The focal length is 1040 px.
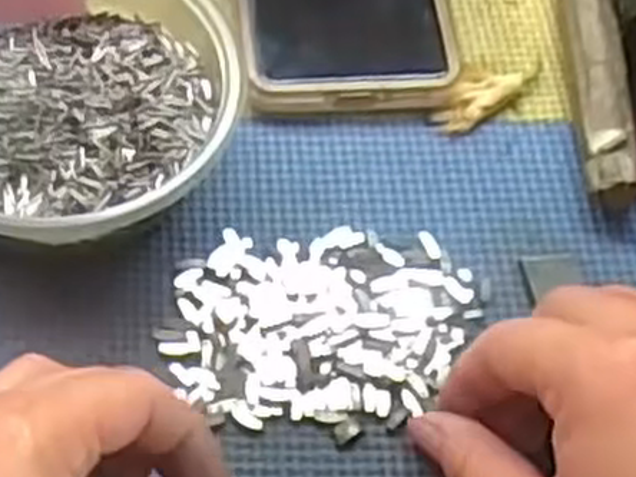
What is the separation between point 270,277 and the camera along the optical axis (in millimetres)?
340

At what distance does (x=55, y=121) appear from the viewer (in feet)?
1.084

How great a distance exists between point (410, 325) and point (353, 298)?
0.019 m

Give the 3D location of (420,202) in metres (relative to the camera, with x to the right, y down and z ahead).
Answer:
(0.034, -0.012, 0.371)

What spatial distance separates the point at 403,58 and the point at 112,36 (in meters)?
0.104

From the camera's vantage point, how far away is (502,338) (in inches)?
11.33

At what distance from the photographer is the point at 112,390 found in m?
0.242

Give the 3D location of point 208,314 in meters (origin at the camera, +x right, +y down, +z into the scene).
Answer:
(-0.035, 0.024, 0.328)

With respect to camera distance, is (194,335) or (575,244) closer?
(194,335)

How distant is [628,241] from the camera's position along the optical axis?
373mm

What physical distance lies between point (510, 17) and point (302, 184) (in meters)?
0.114

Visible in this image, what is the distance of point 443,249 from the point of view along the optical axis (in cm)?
35.9

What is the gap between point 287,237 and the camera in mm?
351

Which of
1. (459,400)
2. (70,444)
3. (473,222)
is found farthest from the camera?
(473,222)

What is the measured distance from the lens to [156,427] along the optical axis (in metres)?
0.255

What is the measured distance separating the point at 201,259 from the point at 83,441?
0.392 feet

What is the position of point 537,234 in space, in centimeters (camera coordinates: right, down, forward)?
(7.2, -0.1, 36.9)

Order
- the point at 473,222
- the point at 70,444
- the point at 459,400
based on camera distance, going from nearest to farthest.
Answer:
the point at 70,444 → the point at 459,400 → the point at 473,222

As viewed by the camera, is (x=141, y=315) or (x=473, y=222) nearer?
(x=141, y=315)

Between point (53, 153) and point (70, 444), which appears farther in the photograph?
point (53, 153)

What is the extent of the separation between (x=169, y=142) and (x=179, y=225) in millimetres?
33

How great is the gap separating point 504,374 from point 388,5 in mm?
168

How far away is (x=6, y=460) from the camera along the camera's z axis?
212 millimetres
